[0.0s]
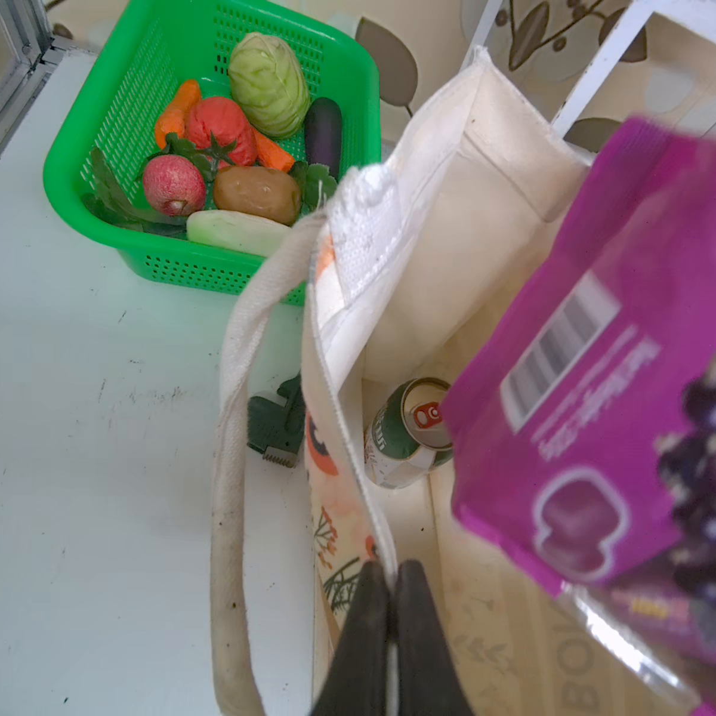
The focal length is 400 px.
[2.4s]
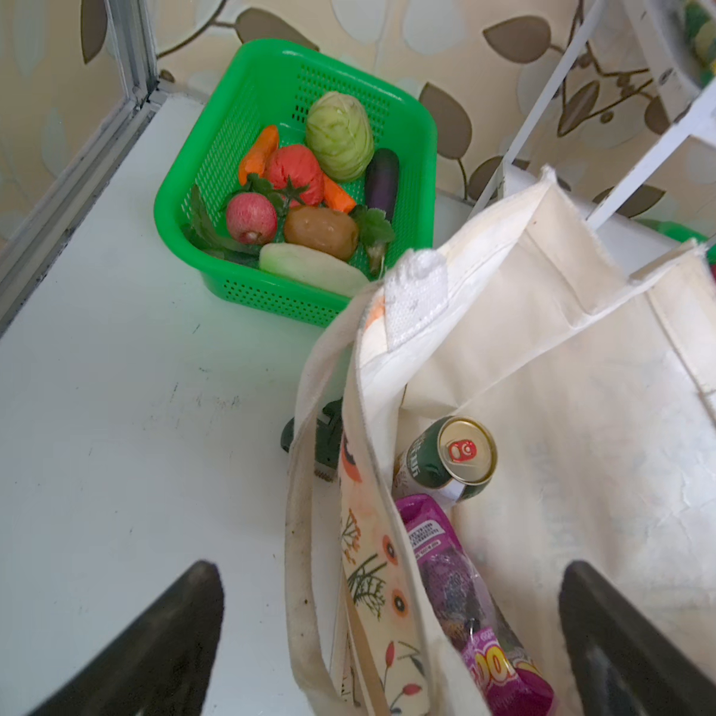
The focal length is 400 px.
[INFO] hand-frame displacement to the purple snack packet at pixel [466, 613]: 4.5cm right, 14.2cm down and 8.5cm forward
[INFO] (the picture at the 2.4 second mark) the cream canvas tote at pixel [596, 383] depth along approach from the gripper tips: 18.4cm
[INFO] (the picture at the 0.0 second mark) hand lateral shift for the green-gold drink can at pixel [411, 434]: 1.6cm right
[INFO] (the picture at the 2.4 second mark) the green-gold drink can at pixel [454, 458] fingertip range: 23.2cm
